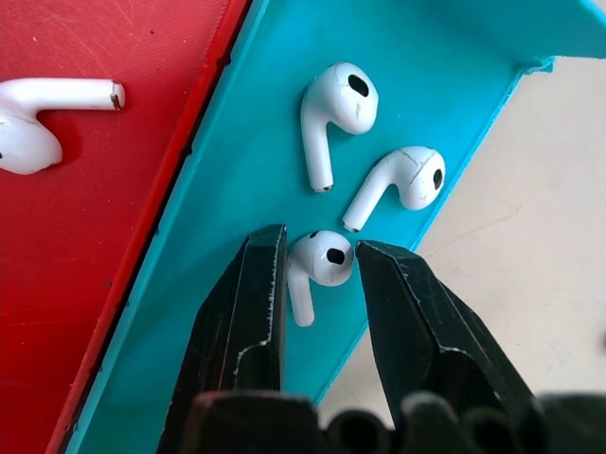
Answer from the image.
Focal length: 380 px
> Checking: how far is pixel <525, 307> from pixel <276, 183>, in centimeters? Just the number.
11.1
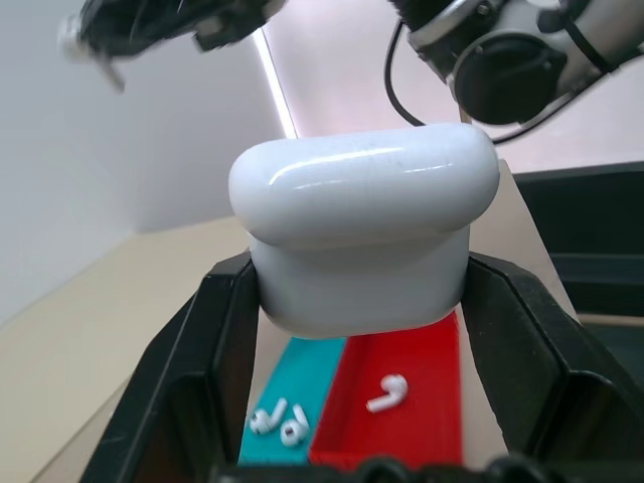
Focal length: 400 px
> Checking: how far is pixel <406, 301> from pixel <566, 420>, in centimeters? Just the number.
3.7
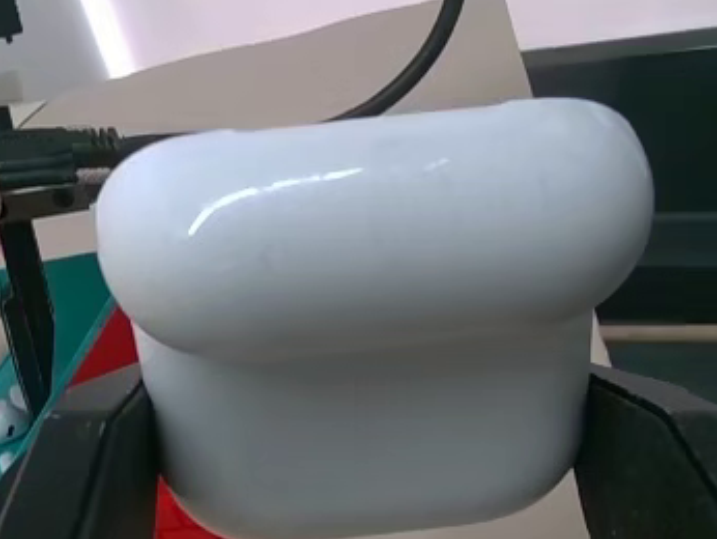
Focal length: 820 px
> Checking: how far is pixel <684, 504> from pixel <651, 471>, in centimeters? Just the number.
0.7
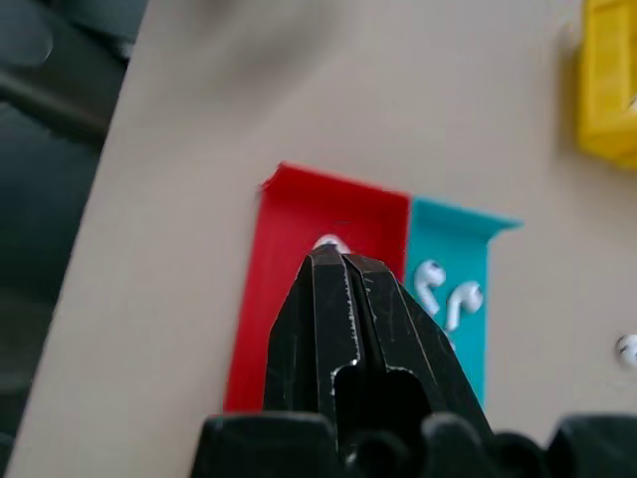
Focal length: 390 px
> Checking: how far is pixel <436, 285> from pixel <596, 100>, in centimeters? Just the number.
17.5
